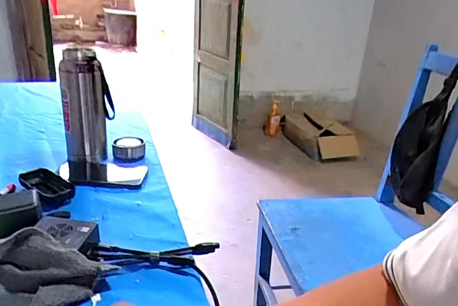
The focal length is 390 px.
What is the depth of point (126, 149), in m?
0.795
